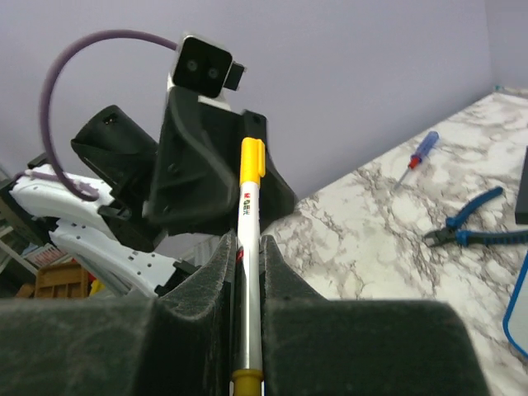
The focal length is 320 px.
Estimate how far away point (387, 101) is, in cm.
74.1
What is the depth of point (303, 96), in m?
0.698
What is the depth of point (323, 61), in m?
0.673
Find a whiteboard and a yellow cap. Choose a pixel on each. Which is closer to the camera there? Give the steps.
Whiteboard: at (516, 318), depth ≈ 32.7 cm
Yellow cap: at (253, 150), depth ≈ 18.3 cm
Comparison: 18.3 < 32.7
Closer to the camera: yellow cap
